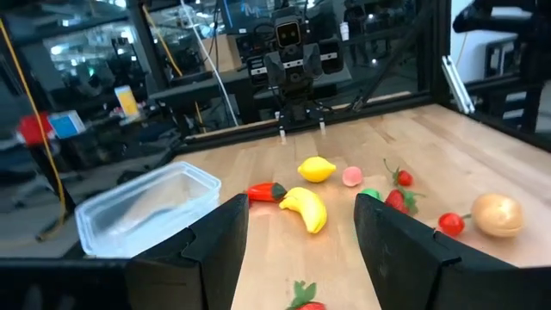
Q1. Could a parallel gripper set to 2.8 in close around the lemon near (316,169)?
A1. Yes.

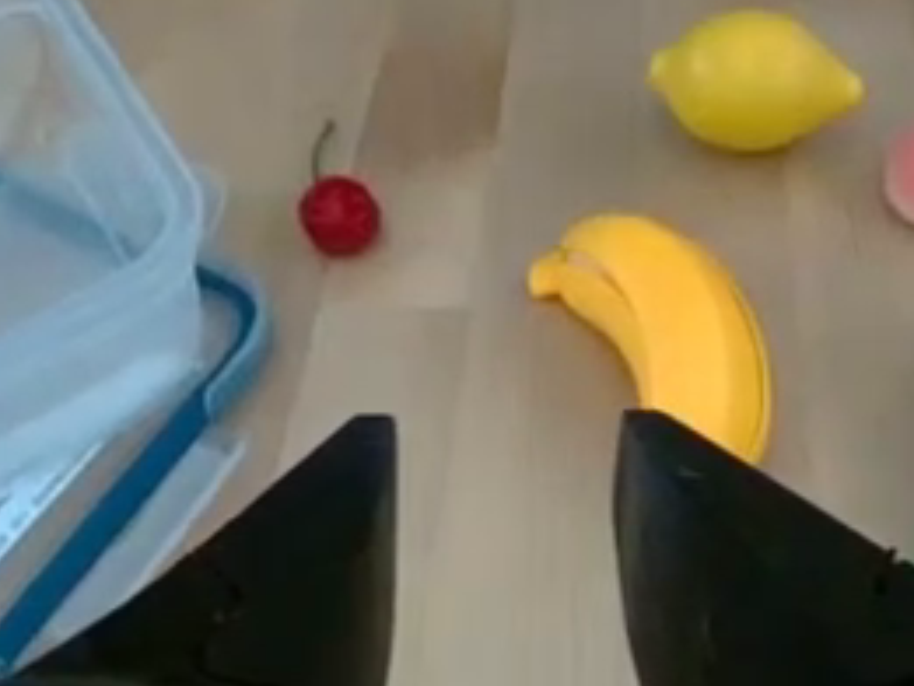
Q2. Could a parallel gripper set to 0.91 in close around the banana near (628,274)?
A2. No.

